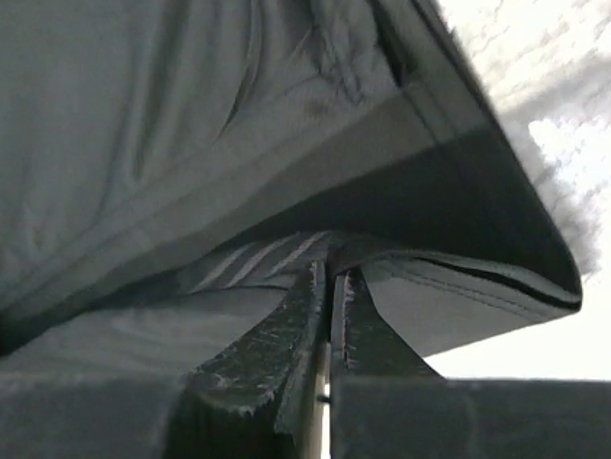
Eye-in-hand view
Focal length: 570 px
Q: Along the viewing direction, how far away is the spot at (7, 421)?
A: Its depth is about 0.03 m.
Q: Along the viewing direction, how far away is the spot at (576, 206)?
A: Its depth is about 0.17 m.
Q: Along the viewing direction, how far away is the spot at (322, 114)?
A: Its depth is about 0.19 m.
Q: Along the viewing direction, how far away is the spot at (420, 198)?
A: Its depth is about 0.19 m.
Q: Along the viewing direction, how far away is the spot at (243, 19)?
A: Its depth is about 0.19 m.
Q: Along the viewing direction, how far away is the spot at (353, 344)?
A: Its depth is about 0.09 m.
